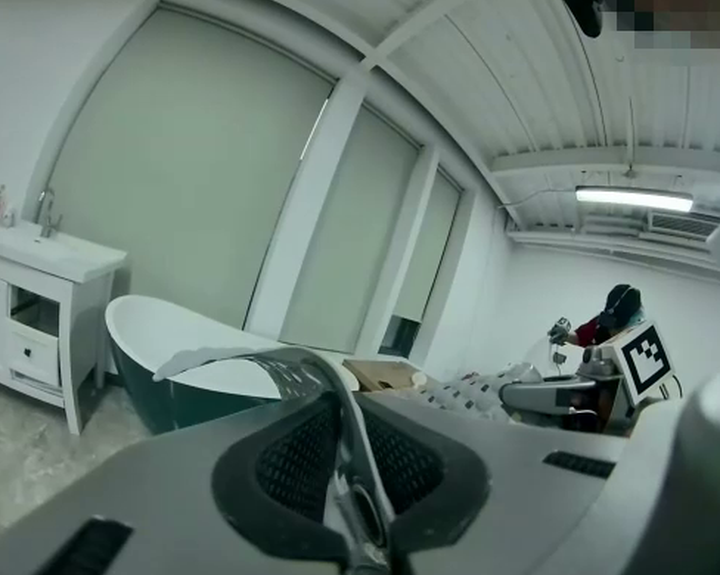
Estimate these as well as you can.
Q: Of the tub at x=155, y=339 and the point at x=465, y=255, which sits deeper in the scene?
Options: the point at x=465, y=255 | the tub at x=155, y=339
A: the point at x=465, y=255
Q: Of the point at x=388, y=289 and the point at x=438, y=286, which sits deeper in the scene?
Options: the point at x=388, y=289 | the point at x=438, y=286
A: the point at x=438, y=286
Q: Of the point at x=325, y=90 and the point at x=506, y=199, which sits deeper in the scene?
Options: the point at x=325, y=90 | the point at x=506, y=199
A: the point at x=506, y=199
